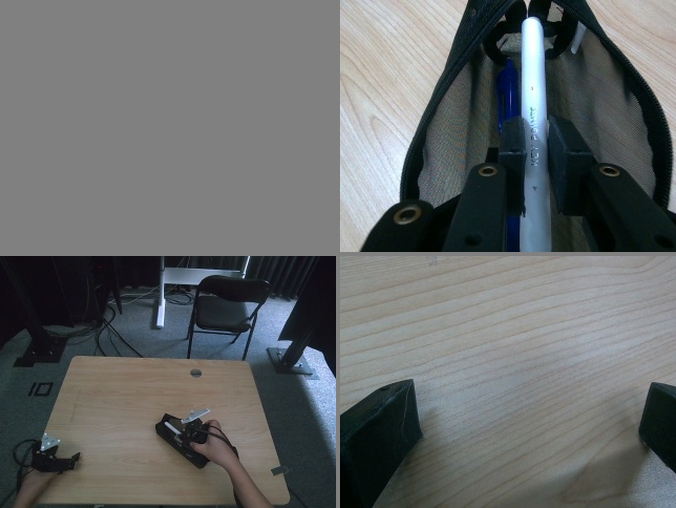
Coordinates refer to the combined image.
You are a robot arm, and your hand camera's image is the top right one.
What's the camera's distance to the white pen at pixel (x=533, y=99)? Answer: 10.8 centimetres
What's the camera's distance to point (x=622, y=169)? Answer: 7.2 centimetres
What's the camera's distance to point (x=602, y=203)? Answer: 6.2 centimetres
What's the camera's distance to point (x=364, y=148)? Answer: 16.6 centimetres
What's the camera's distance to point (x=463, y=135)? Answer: 16.4 centimetres
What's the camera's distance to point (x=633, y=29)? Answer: 18.6 centimetres
